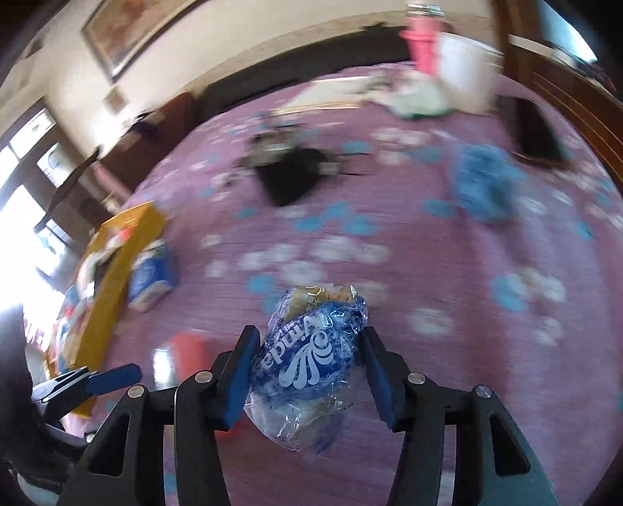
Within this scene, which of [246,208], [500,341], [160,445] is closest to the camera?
[160,445]

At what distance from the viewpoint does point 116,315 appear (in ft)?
0.744

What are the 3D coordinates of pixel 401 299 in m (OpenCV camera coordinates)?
(0.056, 0.018, 0.134)

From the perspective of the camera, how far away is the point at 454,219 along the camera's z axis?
14.7 centimetres

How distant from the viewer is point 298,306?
4.58 inches

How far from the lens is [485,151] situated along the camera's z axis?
0.107 meters

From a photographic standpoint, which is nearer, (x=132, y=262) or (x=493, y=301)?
(x=493, y=301)

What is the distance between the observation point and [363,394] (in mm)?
112

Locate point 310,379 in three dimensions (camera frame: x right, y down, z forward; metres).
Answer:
(0.001, 0.045, 0.090)

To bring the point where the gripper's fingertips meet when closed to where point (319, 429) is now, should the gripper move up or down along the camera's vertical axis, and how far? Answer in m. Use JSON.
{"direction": "down", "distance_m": 0.032}

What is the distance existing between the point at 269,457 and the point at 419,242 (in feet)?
0.543

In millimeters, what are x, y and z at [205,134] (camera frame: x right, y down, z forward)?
(-282, -368, 542)

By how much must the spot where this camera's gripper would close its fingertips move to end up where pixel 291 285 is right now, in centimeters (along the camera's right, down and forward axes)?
(-1.2, -2.5, 3.8)

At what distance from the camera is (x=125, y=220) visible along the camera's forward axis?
1.114ft

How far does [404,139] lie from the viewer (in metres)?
0.213

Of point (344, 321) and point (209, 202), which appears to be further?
point (209, 202)

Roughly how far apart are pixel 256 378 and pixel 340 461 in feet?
0.216

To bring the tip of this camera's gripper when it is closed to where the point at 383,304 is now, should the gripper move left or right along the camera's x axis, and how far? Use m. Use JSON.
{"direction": "right", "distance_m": 0.044}

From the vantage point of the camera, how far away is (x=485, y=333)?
102 millimetres

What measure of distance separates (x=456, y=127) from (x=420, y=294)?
0.698 ft

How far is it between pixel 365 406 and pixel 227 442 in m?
0.090

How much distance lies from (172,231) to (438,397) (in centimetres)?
32.7

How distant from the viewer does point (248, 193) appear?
0.257m

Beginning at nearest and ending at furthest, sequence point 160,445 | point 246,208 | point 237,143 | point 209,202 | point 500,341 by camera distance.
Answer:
point 160,445, point 500,341, point 246,208, point 209,202, point 237,143

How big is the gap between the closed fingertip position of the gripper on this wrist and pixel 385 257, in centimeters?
7.1

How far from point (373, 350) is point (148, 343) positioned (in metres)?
0.209

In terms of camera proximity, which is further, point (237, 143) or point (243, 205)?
point (237, 143)
